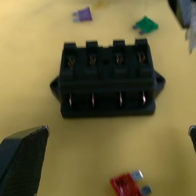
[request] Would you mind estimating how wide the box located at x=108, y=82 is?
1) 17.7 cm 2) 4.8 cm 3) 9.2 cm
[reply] 2
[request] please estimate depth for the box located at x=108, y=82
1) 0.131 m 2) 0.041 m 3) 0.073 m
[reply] 1
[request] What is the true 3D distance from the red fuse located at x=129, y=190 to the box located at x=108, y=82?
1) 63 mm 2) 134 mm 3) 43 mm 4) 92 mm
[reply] 1
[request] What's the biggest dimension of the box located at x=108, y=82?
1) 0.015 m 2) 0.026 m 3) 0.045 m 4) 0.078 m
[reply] 4
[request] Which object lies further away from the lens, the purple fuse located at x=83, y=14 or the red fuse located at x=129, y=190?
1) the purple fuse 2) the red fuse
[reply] 1
